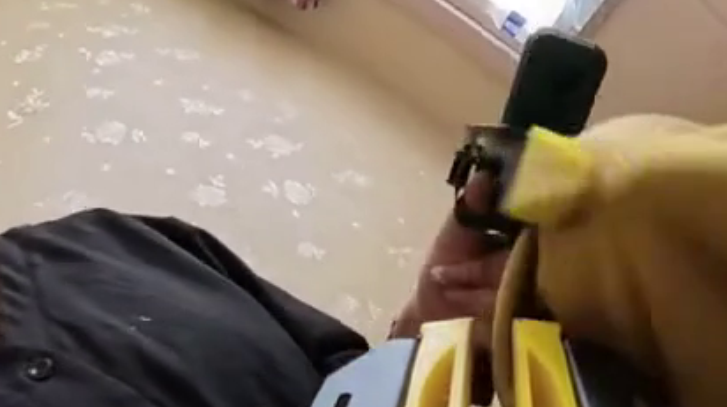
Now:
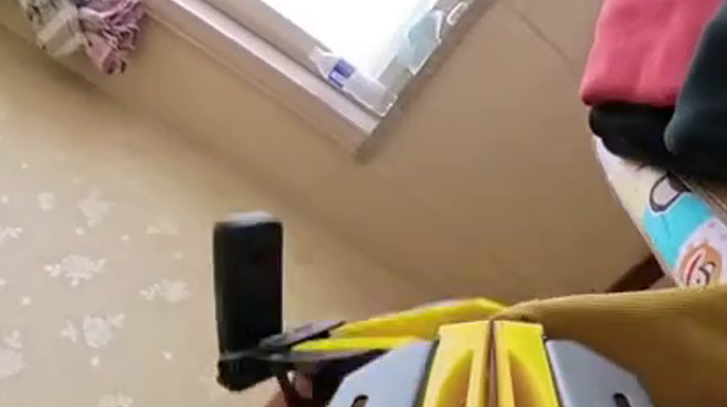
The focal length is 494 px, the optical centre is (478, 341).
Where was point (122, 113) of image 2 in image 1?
[311, 49]
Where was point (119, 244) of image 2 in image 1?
[314, 137]
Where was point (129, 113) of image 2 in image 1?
[317, 51]
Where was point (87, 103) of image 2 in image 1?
[277, 36]
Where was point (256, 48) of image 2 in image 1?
out of view
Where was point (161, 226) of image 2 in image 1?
[349, 134]
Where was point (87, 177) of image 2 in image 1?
[282, 85]
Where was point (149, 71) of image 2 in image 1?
[337, 13]
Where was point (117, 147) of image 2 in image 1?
[306, 70]
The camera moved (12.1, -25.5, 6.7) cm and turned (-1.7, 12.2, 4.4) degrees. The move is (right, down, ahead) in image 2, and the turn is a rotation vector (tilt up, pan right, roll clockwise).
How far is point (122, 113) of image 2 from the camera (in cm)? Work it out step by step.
Match in image 1: (311, 49)
Lens distortion: too large to triangulate
Depth ~ 106.4 cm
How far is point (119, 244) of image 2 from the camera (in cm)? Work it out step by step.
Match in image 1: (314, 137)
Lens distortion: too large to triangulate
Depth ~ 85.4 cm
